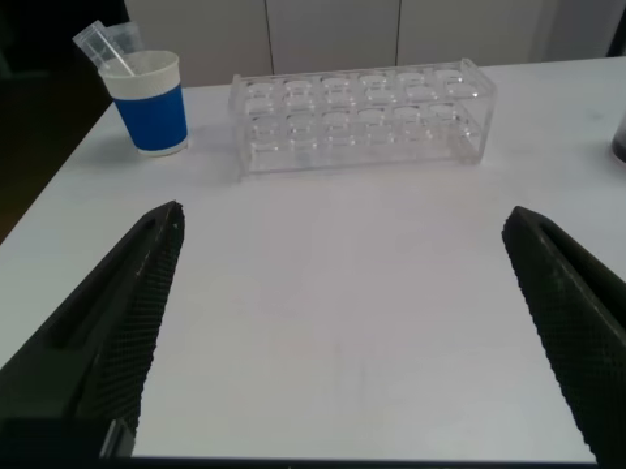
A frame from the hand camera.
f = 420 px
Please report the distance between the lens and pixel (x=365, y=413).
a: 0.97m b: 0.23m c: 0.47m d: 0.11m
b
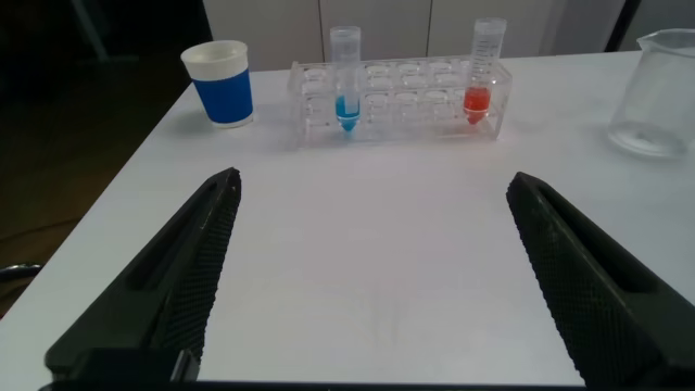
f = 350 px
Please report the distance between the lens and pixel (x=326, y=294).
a: 0.26m b: 0.53m c: 0.13m
a
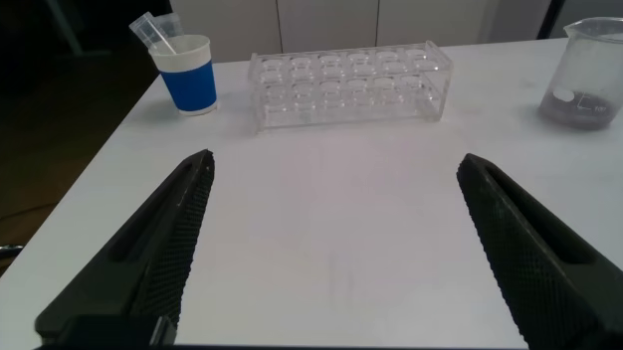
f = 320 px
Please report the distance between the lens and pixel (x=301, y=284).
a: 0.17m b: 0.25m
b
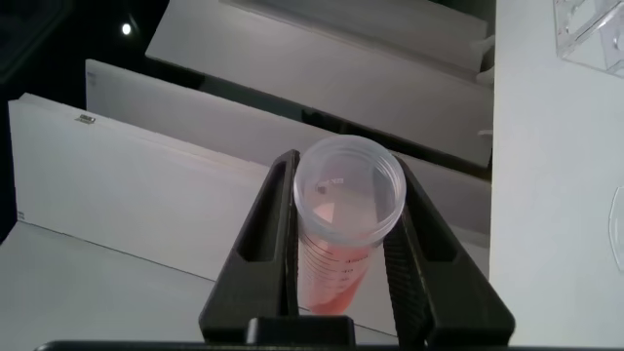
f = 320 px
Please report the distance between the lens and pixel (x=51, y=202).
a: 0.10m b: 0.48m c: 0.22m d: 1.04m
d
